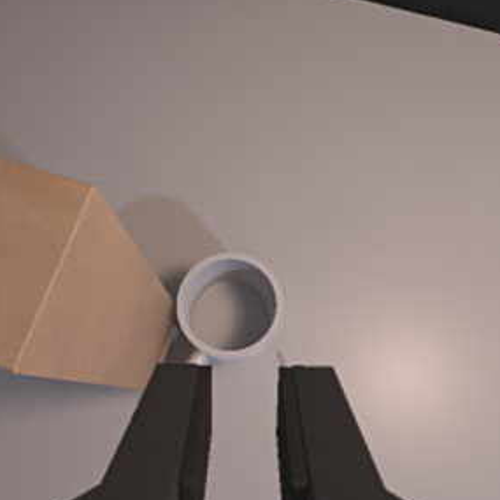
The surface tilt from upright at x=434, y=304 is 90°.
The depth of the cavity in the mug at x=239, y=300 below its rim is 2in.
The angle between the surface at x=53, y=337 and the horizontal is 90°.
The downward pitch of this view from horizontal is 73°.
